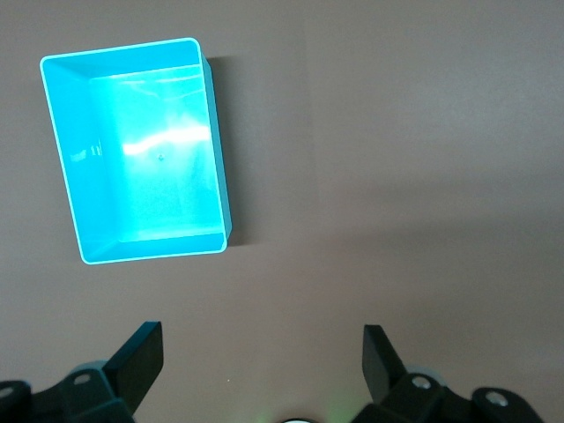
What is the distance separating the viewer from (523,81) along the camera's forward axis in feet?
1.895

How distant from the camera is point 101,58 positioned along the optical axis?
52.2cm

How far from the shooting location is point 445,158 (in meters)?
0.603

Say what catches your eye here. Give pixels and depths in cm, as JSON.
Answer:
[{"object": "bin", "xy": [132, 150], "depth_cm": 61.8}]

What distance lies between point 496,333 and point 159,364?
709 millimetres

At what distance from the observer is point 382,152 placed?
23.80 inches

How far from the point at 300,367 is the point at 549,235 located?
1.747 ft

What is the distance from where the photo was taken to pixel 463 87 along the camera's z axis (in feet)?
1.910

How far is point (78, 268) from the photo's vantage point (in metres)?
0.658

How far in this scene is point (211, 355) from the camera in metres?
0.683

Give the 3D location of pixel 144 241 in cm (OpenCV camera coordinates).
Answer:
(-26.1, 4.9, 63.3)

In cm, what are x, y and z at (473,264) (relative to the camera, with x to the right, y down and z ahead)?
(35.4, 9.3, 63.5)

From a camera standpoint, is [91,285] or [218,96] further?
[91,285]

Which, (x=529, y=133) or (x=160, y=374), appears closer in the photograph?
(x=529, y=133)

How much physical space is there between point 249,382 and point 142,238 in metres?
0.361

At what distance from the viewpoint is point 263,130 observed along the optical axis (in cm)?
60.4

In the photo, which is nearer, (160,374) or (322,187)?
(322,187)

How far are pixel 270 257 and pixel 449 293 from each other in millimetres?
347
